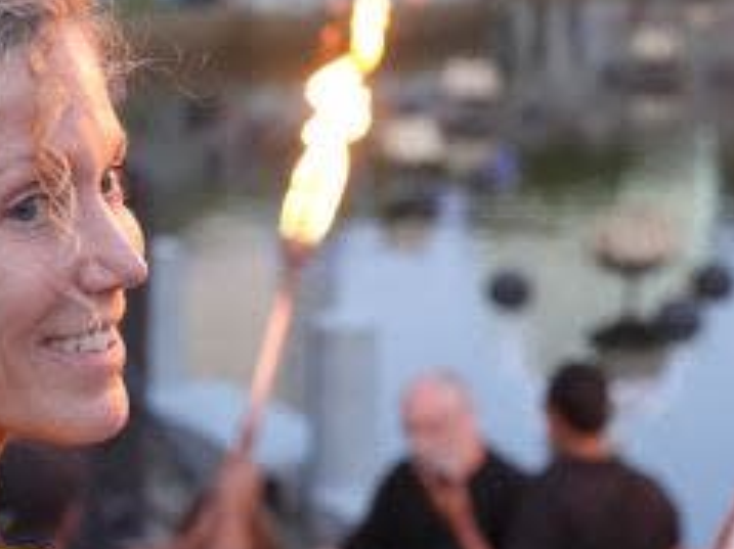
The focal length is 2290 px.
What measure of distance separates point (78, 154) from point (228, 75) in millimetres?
41401

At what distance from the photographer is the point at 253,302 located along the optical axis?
20147mm

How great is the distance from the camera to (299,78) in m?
44.5

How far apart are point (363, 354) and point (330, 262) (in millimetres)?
3581

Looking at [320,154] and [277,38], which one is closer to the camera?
[320,154]

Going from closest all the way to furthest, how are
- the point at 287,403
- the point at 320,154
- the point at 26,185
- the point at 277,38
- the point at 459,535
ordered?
1. the point at 26,185
2. the point at 320,154
3. the point at 459,535
4. the point at 287,403
5. the point at 277,38

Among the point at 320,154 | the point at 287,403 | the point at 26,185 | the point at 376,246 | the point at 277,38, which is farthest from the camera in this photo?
the point at 277,38

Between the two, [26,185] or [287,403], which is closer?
[26,185]

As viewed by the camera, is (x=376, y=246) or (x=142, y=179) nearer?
(x=142, y=179)

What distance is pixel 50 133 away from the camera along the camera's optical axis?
1741 mm

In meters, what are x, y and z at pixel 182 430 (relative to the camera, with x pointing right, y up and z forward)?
(-0.83, -0.70, 10.23)

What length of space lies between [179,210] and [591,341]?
1031 centimetres

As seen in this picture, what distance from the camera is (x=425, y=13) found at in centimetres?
5245

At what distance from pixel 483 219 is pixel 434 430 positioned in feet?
73.9

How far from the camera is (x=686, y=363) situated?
62.1 feet

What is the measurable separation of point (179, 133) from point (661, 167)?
718cm

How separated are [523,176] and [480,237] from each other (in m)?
5.77

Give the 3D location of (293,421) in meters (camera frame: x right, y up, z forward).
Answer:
(-0.34, -0.68, 10.58)

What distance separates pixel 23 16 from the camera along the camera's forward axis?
5.70 ft

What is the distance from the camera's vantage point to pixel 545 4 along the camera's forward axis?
221 ft

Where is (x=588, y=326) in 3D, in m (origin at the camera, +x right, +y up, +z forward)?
(1.96, -0.46, 20.44)

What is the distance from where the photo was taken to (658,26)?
6025cm

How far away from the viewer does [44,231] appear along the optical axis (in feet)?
5.72
